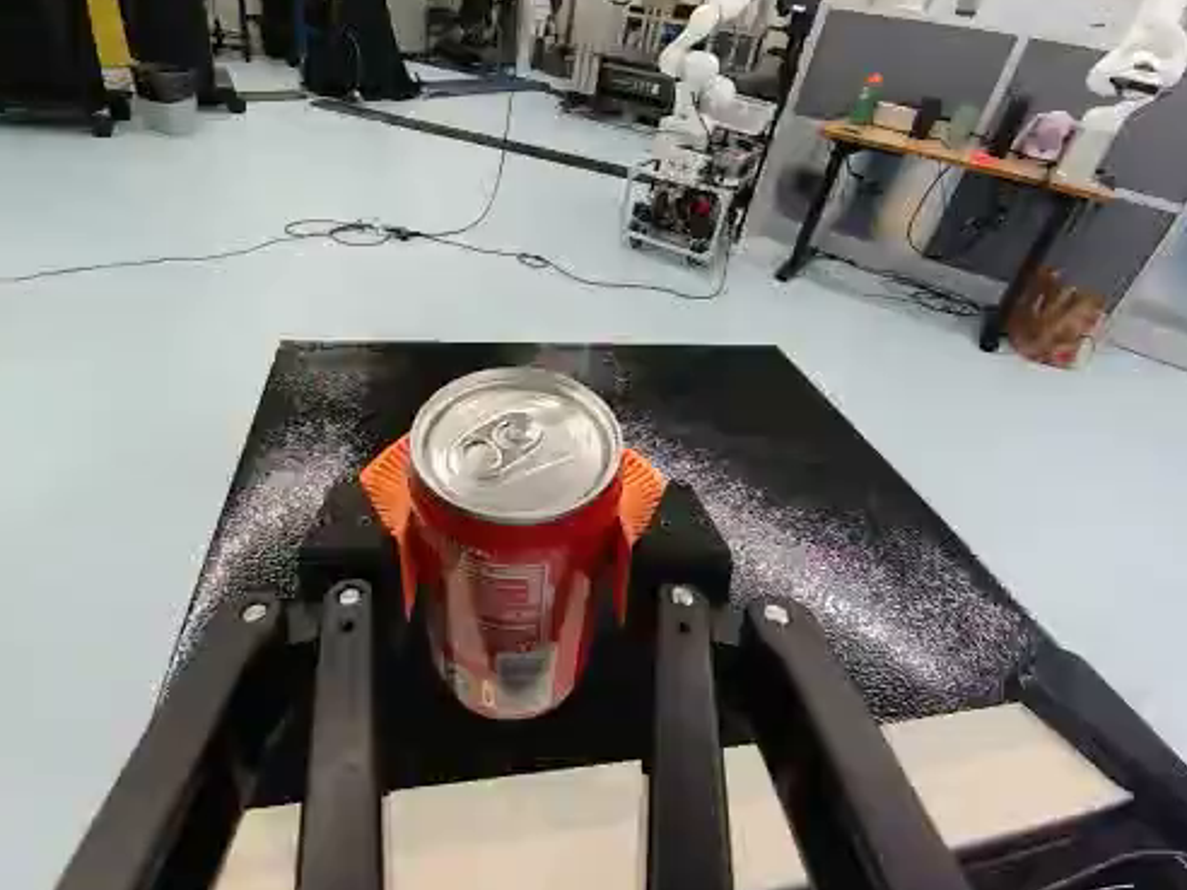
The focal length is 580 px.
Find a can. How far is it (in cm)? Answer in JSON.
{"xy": [515, 447], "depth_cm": 15.7}
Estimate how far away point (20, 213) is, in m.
2.415
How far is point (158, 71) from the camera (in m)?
3.444
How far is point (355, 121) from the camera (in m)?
4.423
